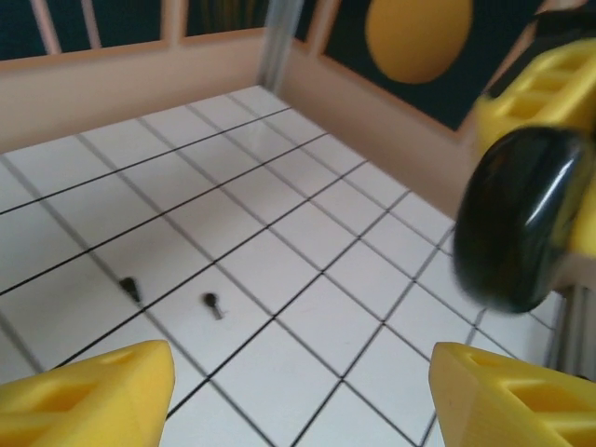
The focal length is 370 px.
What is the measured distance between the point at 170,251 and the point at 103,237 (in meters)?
0.078

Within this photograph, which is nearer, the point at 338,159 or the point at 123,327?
the point at 123,327

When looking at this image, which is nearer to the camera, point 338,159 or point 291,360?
point 291,360

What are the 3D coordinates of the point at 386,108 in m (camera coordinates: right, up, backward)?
(0.174, 0.227, -0.712)

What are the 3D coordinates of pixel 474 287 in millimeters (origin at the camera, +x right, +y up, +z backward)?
(42, -15, -87)

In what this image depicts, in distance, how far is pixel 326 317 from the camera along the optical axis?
444 millimetres

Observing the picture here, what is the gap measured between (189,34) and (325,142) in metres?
0.302

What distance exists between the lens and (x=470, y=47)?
0.586 metres

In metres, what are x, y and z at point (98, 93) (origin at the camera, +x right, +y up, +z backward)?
(-0.293, 0.196, -0.541)

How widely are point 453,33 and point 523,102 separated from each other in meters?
0.578

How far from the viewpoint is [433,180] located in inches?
28.19

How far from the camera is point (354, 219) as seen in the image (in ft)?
1.914

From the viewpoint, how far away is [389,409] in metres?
0.387

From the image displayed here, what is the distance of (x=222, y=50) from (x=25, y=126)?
35.7 cm

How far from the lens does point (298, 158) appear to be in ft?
2.145

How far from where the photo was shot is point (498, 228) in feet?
0.258

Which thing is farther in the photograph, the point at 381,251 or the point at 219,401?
the point at 381,251

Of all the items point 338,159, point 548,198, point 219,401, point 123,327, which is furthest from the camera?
point 338,159

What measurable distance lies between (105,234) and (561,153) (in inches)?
17.97

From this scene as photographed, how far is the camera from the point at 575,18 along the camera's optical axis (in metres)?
0.134

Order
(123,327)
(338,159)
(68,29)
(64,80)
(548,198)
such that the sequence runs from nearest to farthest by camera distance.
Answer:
1. (548,198)
2. (123,327)
3. (68,29)
4. (64,80)
5. (338,159)

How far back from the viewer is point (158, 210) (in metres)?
0.482
